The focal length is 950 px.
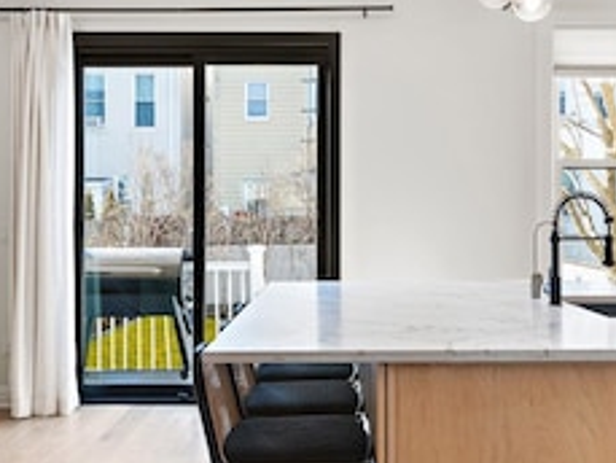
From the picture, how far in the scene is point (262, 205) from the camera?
579 centimetres

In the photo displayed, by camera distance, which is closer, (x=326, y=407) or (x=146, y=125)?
(x=326, y=407)

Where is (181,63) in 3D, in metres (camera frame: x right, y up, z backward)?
(-0.76, 1.02, -5.79)

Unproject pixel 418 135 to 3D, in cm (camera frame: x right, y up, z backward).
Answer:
(66, 57, -568)

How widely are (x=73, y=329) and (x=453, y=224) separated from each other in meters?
2.34

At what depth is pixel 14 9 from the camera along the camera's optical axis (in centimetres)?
569

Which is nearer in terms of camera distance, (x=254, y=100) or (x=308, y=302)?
(x=308, y=302)

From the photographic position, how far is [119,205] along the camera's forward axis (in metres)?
5.86

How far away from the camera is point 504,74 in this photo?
5651mm

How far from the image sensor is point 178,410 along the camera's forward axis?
5.63m

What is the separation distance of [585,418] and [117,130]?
13.8 ft

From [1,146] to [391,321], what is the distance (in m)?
3.81

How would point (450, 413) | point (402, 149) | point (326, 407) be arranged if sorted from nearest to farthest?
point (450, 413) → point (326, 407) → point (402, 149)

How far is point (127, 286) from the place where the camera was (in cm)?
590

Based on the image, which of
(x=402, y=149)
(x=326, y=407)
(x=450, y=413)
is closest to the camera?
(x=450, y=413)

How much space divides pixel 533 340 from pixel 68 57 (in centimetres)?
411

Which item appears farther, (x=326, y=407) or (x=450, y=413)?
(x=326, y=407)

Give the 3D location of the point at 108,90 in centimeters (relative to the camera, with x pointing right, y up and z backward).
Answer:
(-121, 86, -584)

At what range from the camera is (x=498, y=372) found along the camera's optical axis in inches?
86.5

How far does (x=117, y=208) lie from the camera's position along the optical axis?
5858 millimetres

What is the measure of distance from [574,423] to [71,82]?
420 centimetres

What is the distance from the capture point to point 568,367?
220 cm

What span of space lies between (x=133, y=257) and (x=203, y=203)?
21.6 inches
